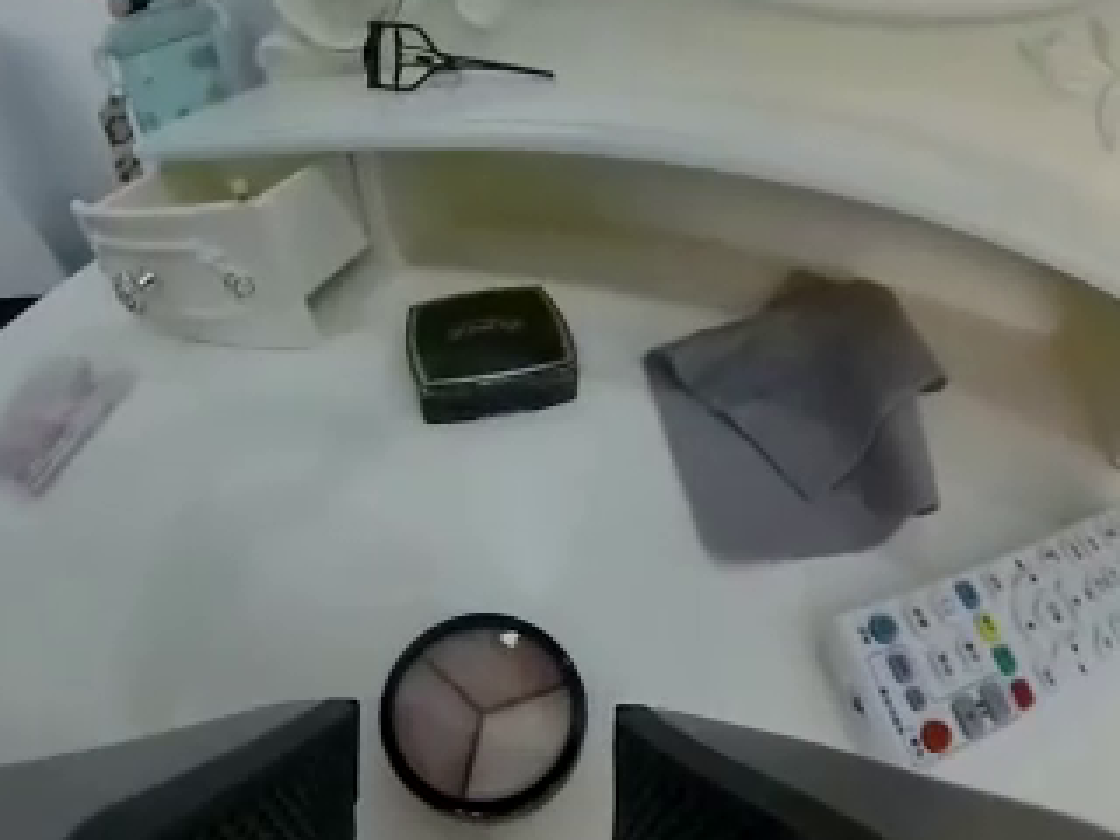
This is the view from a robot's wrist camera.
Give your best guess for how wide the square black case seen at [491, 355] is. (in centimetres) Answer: around 6.4 cm
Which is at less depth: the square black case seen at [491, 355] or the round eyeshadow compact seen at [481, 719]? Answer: the round eyeshadow compact
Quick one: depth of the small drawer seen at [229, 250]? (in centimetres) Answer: around 21.3 cm
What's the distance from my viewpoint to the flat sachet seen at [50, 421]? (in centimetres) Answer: around 22.4 cm
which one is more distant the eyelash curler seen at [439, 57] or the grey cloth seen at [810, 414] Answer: the eyelash curler
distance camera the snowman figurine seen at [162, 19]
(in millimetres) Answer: around 268 mm
